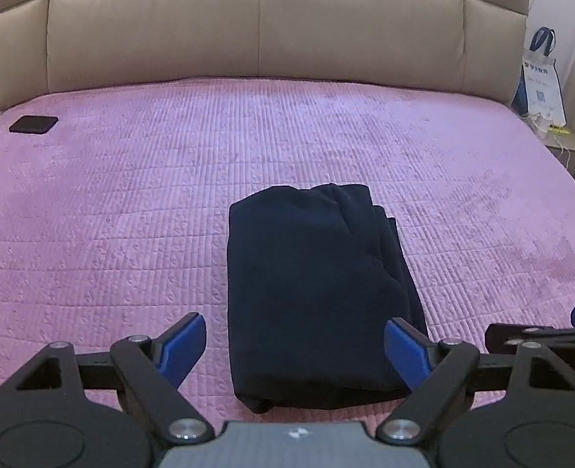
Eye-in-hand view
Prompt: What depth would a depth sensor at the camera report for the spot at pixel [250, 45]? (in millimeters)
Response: 901

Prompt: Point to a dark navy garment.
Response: [318, 288]

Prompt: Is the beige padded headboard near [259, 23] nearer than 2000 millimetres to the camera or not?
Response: Yes

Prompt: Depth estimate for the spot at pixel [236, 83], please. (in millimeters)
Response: 950

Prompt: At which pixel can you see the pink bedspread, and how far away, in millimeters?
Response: [102, 204], 598 millimetres

